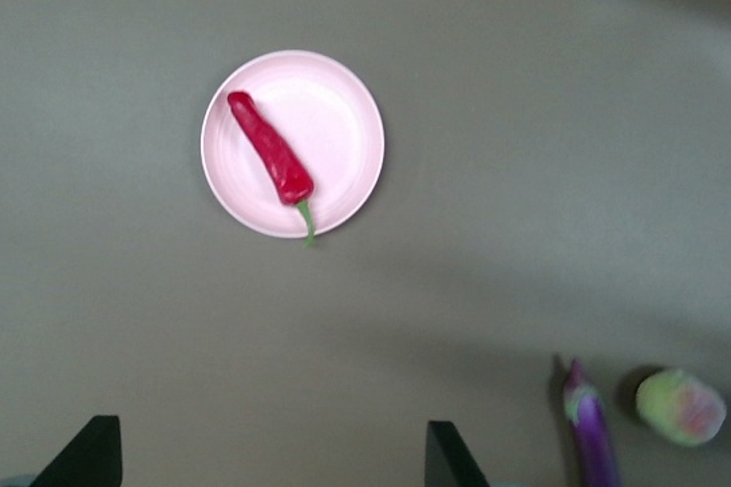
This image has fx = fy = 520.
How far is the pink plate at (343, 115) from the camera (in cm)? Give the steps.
True size ≈ 20.0 cm
Edge pixels: (226, 210), (358, 79)
Size in pixels = √((358 − 226)² + (210 − 79)²) = 186 px
Distance from the camera = focal length × true size / size in pixels = 520 × 20.0 / 186 = 55.9 cm
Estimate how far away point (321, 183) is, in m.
0.582
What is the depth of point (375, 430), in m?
0.618
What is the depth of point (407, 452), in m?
0.620
